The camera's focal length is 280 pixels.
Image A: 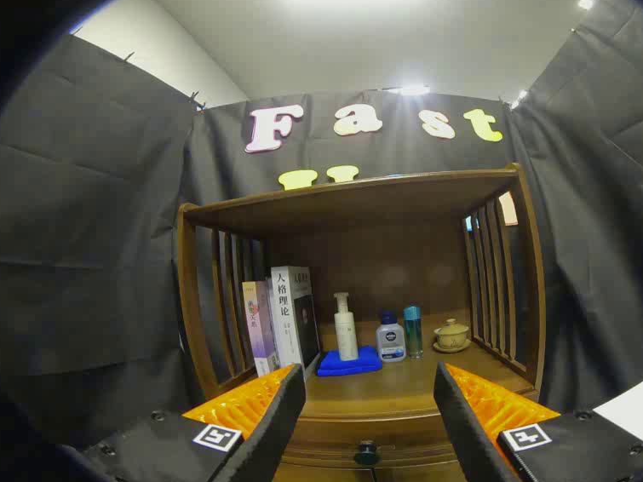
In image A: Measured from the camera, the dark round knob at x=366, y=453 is 303 mm away.
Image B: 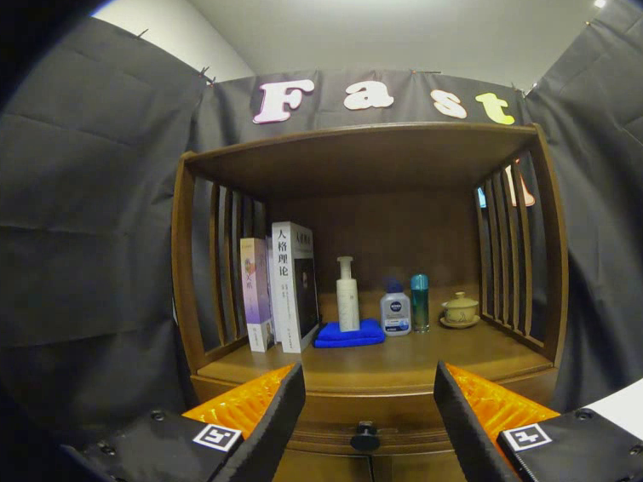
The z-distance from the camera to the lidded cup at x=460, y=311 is 498 mm.
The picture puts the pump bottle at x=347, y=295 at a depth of 553 mm.
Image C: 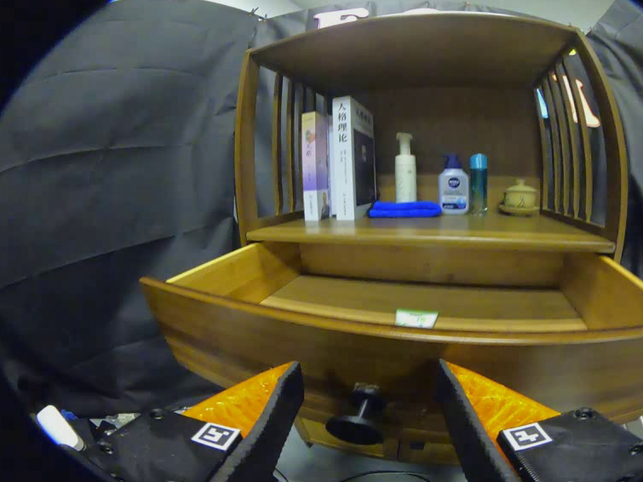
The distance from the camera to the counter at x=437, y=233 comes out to 324 mm.
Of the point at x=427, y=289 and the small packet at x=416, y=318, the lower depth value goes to the small packet at x=416, y=318.
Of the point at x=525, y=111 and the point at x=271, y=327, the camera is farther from the point at x=525, y=111.
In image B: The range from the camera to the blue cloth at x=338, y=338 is 487 mm.
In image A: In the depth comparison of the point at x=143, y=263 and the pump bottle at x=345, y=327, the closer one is the pump bottle at x=345, y=327.
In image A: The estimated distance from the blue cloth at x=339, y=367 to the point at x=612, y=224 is 1069 mm.
